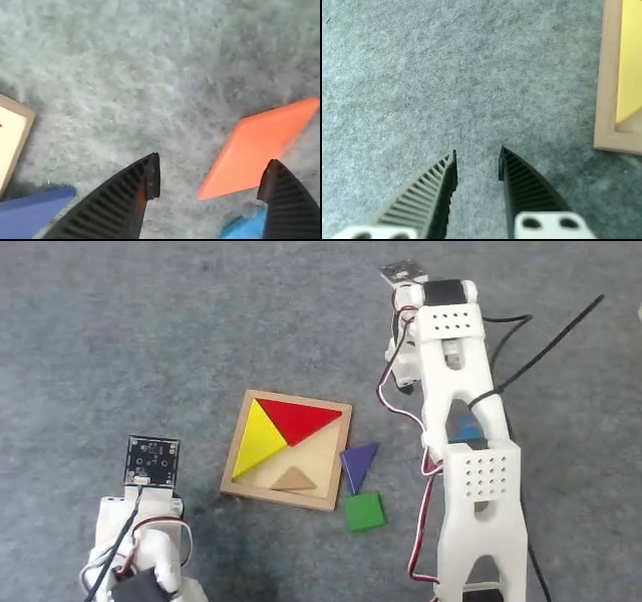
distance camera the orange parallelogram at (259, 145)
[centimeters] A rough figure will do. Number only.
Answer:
14
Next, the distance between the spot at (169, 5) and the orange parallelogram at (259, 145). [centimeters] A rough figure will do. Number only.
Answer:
8
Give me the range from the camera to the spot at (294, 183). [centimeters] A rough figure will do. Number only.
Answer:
10
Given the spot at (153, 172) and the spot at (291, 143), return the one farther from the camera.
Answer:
spot at (291, 143)
